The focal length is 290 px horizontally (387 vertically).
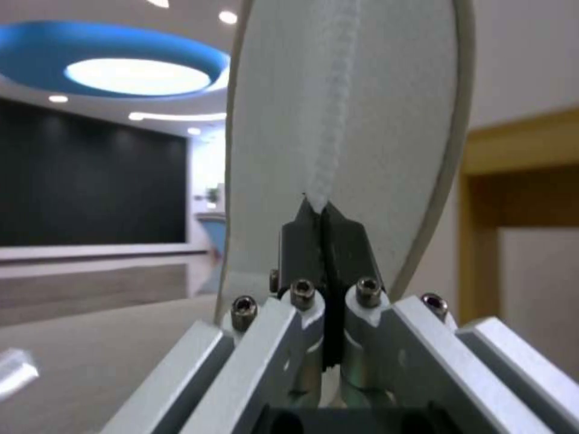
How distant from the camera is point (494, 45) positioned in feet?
4.26

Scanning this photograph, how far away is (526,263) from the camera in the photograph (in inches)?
47.27

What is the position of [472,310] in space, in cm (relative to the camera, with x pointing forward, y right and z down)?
(79.4, 51.2, 19.6)

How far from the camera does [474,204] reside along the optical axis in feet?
2.69

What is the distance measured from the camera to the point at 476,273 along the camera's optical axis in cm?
81.6

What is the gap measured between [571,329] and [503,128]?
31.23 inches

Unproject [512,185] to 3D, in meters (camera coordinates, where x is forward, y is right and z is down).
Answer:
(0.982, 0.775, -0.080)

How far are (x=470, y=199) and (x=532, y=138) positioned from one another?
0.17 m

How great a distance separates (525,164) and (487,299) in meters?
0.33

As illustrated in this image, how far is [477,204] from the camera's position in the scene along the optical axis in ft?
2.74

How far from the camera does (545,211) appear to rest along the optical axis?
37.32 inches

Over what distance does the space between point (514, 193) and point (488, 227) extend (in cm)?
19.7

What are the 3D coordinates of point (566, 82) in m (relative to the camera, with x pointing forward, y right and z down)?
(1.113, 1.088, -0.394)

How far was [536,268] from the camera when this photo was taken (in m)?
1.18

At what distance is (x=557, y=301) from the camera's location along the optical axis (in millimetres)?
1122

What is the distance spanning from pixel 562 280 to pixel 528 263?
114mm

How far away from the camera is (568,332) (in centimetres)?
109.3
